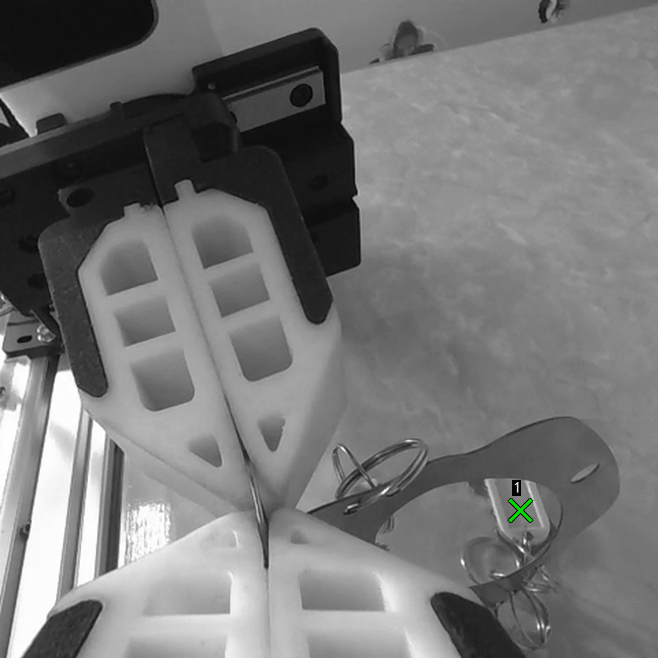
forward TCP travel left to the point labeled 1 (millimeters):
112
